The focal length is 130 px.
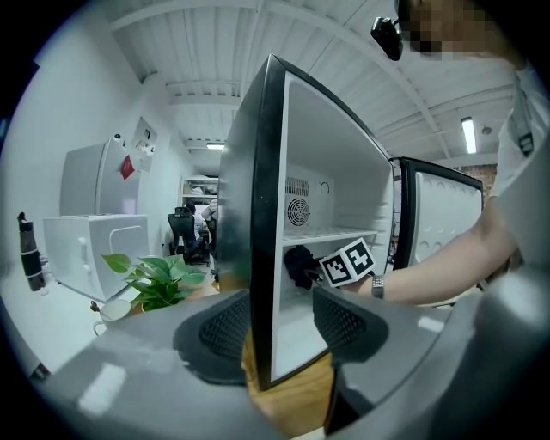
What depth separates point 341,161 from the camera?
1.037 ft

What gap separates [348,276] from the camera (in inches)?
8.38

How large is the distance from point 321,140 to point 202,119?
125.11 inches

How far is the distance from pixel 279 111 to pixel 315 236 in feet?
0.56

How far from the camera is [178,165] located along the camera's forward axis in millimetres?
2486

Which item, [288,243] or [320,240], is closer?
[288,243]

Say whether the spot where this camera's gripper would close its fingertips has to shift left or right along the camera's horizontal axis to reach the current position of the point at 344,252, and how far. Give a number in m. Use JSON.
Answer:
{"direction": "right", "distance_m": 0.109}

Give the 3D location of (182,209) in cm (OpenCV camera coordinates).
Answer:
(-170.5, -25.3, 194.7)

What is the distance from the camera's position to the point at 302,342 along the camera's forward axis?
202 millimetres

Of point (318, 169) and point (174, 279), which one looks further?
point (318, 169)

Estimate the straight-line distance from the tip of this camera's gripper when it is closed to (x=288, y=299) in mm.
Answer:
291

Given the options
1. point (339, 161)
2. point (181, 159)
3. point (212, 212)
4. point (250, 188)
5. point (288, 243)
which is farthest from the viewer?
point (181, 159)

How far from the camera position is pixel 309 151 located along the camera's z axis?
0.909 ft

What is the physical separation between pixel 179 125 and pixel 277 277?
373.3 centimetres

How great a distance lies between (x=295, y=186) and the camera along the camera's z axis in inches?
14.71

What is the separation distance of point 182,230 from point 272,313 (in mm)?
2548

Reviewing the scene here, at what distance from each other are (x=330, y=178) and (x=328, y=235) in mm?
303

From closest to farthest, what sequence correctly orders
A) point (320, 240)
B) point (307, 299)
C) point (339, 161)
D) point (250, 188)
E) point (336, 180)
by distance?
point (250, 188), point (320, 240), point (339, 161), point (307, 299), point (336, 180)

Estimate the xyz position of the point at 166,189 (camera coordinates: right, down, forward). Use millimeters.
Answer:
(-2281, -686, 2061)

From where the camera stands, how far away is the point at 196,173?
3493 mm

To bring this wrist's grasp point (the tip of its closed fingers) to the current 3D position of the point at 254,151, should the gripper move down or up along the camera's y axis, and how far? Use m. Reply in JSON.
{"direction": "up", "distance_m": 0.109}

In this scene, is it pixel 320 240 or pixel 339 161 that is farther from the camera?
pixel 339 161

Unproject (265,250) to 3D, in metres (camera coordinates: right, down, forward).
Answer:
(-0.011, 0.022, 0.102)

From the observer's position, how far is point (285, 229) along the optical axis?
357 millimetres

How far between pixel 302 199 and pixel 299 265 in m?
0.19

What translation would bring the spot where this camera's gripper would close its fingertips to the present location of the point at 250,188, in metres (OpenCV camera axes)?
(-0.031, -0.080, -0.015)

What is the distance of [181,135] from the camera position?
235.6cm
